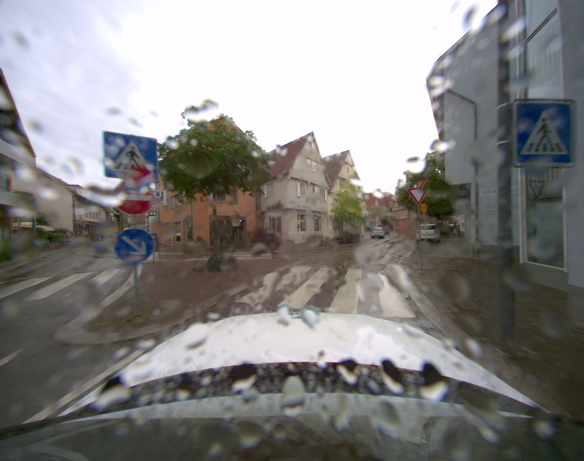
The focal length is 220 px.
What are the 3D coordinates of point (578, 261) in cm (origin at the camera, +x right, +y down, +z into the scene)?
(461, 52, 356)

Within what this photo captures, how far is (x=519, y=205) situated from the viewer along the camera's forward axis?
6.06 metres

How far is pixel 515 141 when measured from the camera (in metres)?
2.69

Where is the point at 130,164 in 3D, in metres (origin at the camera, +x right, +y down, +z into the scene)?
(-2.81, -1.08, 3.70)

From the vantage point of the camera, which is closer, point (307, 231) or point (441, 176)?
point (441, 176)

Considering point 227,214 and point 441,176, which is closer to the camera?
point 441,176

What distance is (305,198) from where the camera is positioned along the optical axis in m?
22.5

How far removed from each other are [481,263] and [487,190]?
349 centimetres

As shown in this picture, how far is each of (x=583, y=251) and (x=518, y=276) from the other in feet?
10.9

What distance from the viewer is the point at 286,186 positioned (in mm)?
20440

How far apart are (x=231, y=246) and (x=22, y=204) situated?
16.6m

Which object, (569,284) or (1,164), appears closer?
(569,284)

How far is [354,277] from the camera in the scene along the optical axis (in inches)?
279

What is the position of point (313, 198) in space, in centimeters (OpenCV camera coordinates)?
(194, -332, 2394)

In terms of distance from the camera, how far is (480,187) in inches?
383

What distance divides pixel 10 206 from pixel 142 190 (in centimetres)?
2254

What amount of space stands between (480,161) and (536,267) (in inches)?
193

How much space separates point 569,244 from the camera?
12.2ft

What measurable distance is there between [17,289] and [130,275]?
259 centimetres

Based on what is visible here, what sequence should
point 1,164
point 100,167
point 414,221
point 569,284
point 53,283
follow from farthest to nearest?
point 414,221, point 1,164, point 53,283, point 569,284, point 100,167

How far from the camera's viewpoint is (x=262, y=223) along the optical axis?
938 inches

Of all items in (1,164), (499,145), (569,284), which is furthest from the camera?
(1,164)

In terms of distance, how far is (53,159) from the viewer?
3.25m
